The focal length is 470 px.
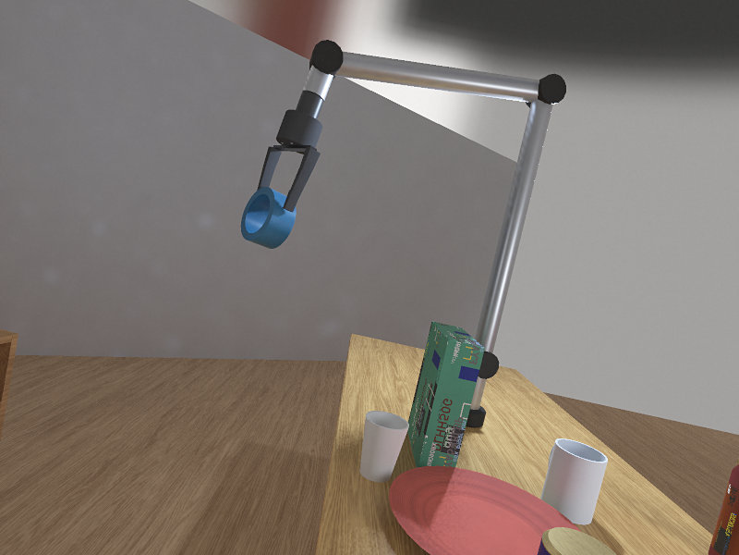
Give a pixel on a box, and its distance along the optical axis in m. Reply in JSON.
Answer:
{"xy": [443, 395], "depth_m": 0.716}

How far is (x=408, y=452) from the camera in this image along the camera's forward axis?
2.575 feet

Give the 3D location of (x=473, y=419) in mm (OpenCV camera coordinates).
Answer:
(217, 296, 970)

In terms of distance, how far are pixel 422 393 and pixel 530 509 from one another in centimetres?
24.0

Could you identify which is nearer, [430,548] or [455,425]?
[430,548]

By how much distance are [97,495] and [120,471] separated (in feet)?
0.609

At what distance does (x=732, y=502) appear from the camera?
0.644 meters

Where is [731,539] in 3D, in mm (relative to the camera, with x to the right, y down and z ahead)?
(496, 359, 638)

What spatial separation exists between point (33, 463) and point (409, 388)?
1.713 meters

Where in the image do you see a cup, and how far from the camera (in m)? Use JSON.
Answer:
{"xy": [381, 444], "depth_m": 0.653}

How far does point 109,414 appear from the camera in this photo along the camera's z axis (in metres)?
2.439

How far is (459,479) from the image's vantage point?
0.700 metres

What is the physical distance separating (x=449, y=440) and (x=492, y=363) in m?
0.293

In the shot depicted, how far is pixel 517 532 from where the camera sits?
60.8cm

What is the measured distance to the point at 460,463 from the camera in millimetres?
787

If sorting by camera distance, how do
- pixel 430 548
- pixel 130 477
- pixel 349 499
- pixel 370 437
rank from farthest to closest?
pixel 130 477
pixel 370 437
pixel 349 499
pixel 430 548

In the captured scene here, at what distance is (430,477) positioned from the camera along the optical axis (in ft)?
2.240

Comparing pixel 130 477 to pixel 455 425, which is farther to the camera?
pixel 130 477

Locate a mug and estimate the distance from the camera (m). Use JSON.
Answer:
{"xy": [574, 479], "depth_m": 0.672}

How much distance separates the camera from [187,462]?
85.01 inches
